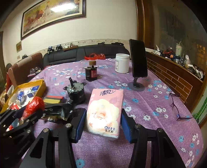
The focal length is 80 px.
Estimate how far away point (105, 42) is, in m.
1.511
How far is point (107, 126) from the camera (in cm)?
9.3
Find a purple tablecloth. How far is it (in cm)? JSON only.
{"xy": [148, 103], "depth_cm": 24.3}
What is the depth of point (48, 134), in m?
0.056
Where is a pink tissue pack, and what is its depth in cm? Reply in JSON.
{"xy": [105, 112], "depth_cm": 10.4}
